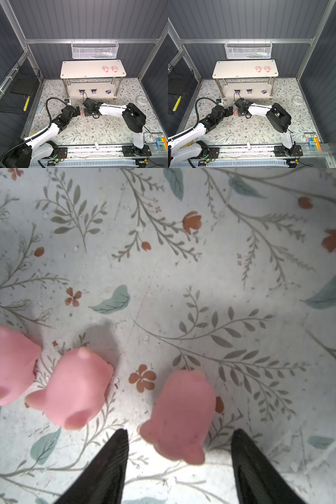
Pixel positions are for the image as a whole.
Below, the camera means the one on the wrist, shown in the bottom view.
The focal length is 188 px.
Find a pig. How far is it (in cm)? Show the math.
Pixel: (180, 409)
Endpoints: (152, 407), (211, 421)
Size in pixels = √((211 - 152)² + (421 - 407)²) = 61 px
True size ≈ 3.0 cm
Distance from the camera = focal length × true size / size in pixels = 188 × 3.0 / 61 = 9.2 cm
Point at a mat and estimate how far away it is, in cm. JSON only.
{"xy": [241, 284], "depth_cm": 10.8}
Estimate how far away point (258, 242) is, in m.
0.107
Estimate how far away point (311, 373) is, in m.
0.104
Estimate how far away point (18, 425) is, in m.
0.133
